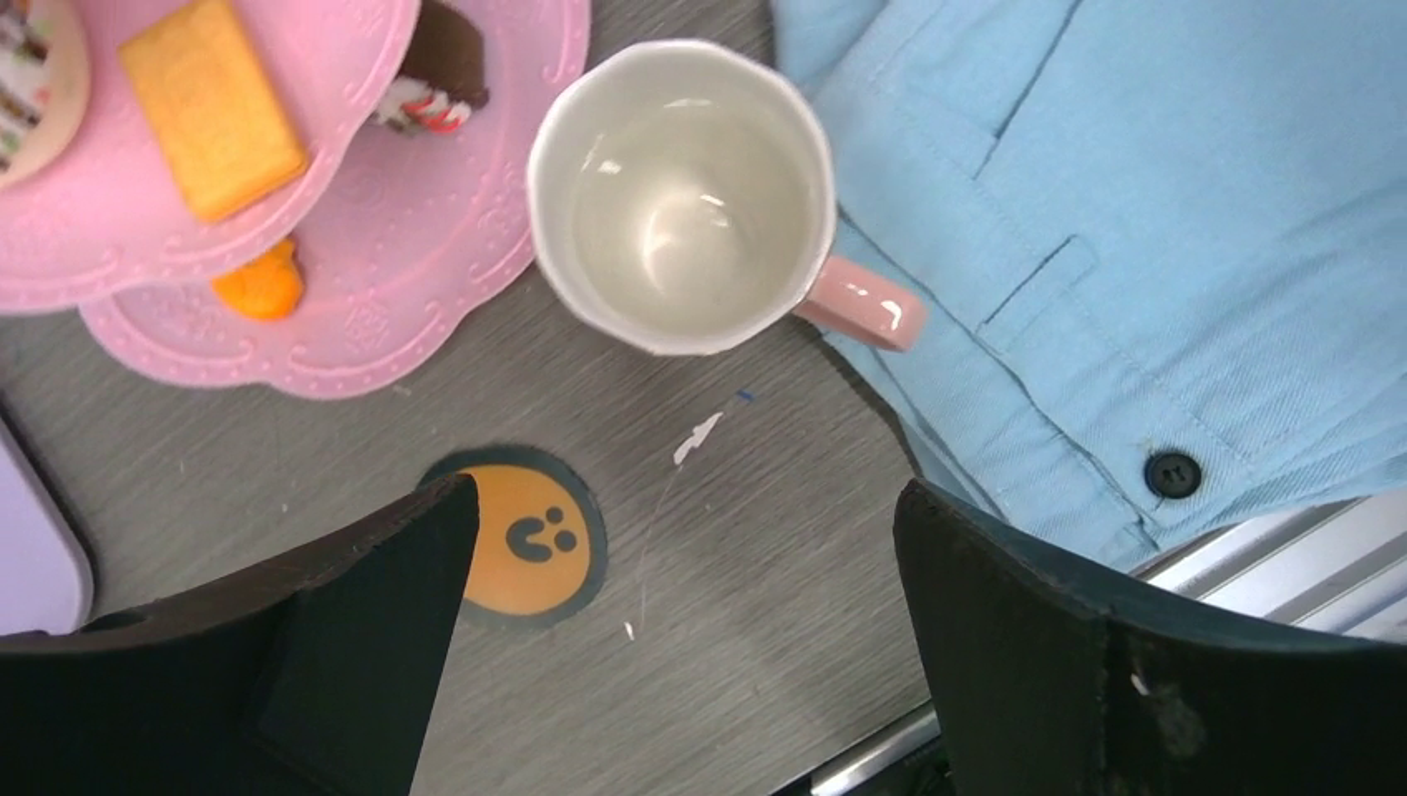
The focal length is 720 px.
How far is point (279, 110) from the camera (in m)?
0.192
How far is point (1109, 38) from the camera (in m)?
0.248
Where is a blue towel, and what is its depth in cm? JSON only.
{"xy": [1129, 216], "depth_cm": 26.1}
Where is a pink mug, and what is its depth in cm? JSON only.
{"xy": [681, 196], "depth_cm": 28.5}
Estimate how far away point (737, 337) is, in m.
0.189
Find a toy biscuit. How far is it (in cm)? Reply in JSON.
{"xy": [213, 103], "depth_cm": 19.1}
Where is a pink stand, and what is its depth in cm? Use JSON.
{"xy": [465, 232], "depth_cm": 30.1}
